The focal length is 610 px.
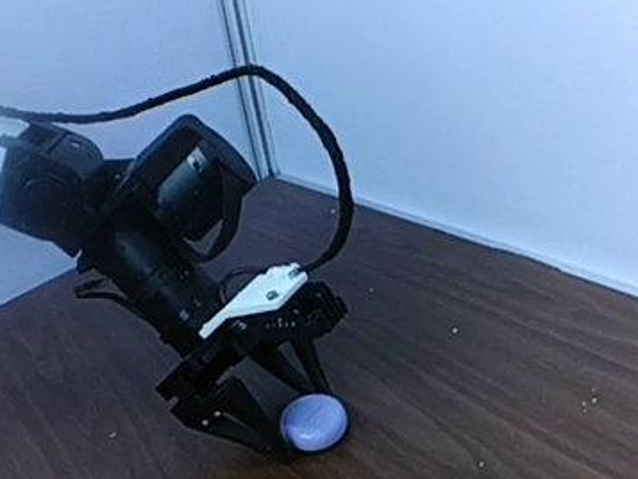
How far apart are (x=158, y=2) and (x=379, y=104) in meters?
0.371

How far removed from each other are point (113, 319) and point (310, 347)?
0.300 m

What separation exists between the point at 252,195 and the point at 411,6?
383mm

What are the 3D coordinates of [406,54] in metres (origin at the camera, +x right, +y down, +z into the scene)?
(0.094, -0.205, 0.647)

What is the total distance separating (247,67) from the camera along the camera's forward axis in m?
0.814

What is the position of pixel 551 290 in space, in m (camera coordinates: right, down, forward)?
(0.215, 0.047, 0.532)

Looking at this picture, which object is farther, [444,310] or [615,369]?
[444,310]

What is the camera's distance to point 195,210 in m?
0.391

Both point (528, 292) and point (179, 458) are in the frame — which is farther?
point (528, 292)

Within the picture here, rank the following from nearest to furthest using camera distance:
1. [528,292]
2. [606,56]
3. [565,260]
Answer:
[606,56] → [528,292] → [565,260]

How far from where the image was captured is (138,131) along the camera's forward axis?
2.794 feet

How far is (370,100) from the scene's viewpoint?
28.53 inches

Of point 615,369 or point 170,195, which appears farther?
point 615,369

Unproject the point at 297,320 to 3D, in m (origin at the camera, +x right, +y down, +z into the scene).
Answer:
(-0.013, 0.048, 0.361)

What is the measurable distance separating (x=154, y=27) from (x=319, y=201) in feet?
1.146

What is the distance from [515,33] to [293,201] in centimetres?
41.0

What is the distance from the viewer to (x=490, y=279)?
57.2cm

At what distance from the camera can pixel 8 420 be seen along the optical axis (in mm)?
506

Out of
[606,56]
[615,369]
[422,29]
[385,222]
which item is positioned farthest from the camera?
[385,222]

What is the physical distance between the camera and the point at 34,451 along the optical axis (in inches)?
18.25

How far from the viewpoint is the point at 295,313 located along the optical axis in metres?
0.359

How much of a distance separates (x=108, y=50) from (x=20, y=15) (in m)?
0.138

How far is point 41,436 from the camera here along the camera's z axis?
0.480m
